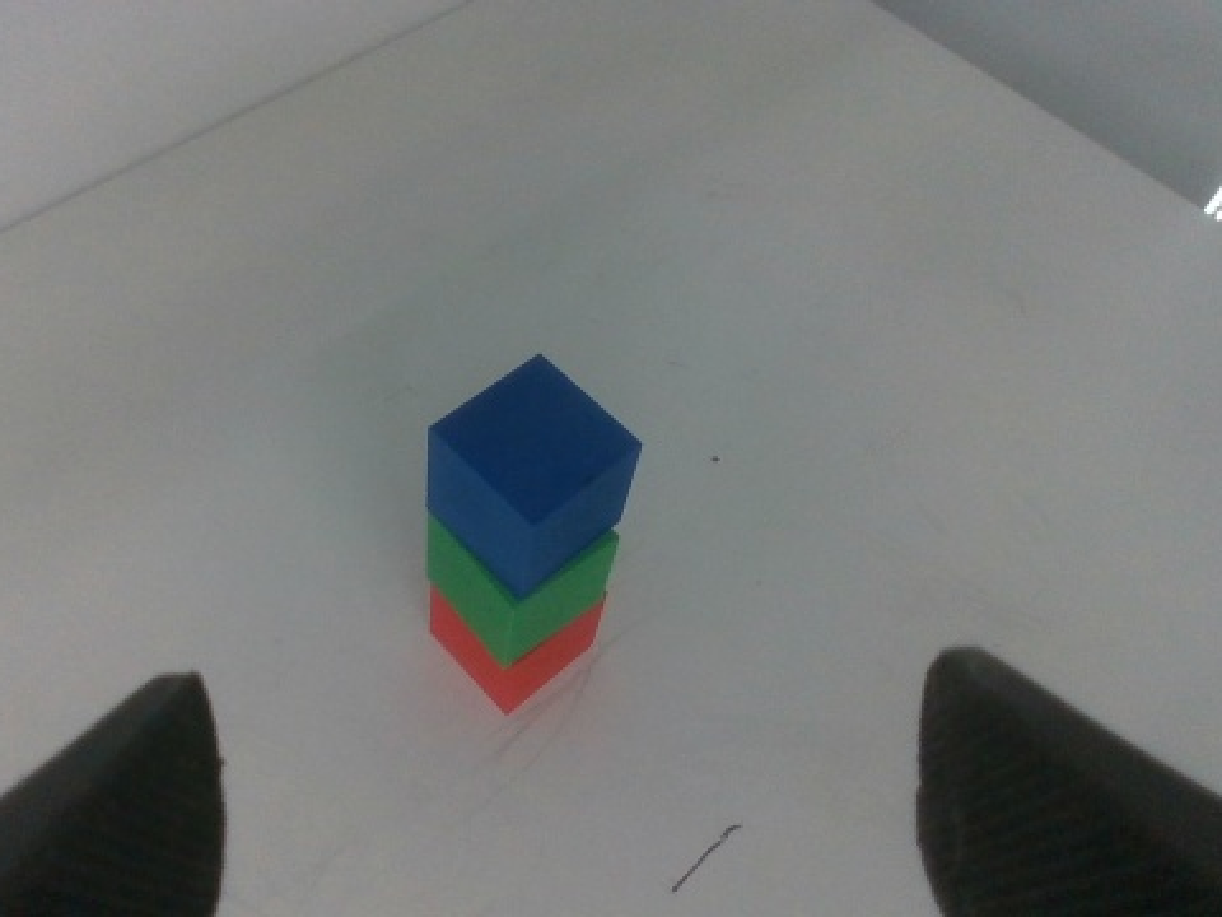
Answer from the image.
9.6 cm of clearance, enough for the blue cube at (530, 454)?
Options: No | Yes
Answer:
Yes
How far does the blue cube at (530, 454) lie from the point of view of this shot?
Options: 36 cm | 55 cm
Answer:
36 cm
